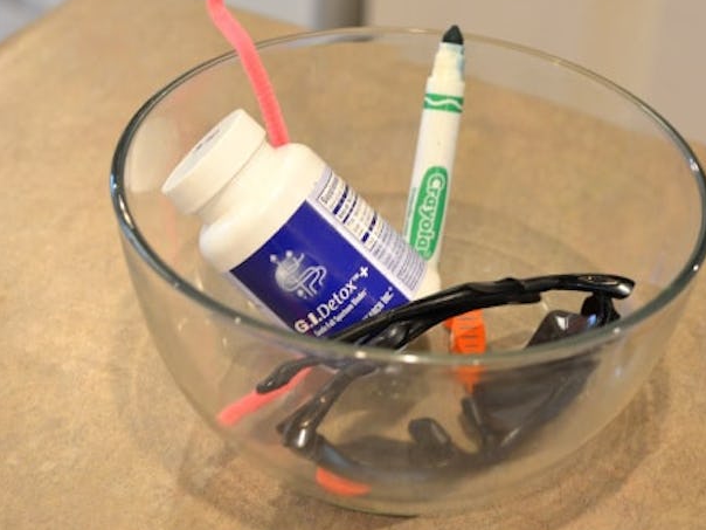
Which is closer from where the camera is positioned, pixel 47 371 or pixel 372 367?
pixel 372 367

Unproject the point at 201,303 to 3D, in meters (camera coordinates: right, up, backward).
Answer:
(-0.05, -0.01, -0.40)

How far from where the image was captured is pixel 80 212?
60 cm

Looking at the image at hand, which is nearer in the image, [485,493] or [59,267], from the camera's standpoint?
[485,493]

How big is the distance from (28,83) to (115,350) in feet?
0.77

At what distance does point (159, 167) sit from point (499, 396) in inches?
8.1

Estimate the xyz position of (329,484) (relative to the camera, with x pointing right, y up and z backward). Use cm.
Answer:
(-1, -8, -43)

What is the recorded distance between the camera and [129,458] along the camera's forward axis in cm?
47

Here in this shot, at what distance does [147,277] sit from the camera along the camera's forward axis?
1.38 feet

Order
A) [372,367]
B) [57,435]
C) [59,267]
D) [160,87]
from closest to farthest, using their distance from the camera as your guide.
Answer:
[372,367] < [57,435] < [59,267] < [160,87]

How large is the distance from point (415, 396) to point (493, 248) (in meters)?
0.21

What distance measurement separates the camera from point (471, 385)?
39 cm

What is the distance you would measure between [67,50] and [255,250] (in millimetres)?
330

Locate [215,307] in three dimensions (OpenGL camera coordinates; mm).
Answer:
(-46, -14, -391)

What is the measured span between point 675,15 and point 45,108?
745 mm

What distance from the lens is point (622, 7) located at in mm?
1219

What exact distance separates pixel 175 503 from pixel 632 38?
3.05 ft

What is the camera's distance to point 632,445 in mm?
483

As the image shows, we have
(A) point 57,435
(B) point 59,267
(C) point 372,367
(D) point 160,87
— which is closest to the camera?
(C) point 372,367

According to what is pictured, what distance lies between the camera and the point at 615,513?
45cm

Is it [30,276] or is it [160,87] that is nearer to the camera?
[30,276]

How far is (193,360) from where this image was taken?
1.42 ft

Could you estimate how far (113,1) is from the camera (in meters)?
0.76
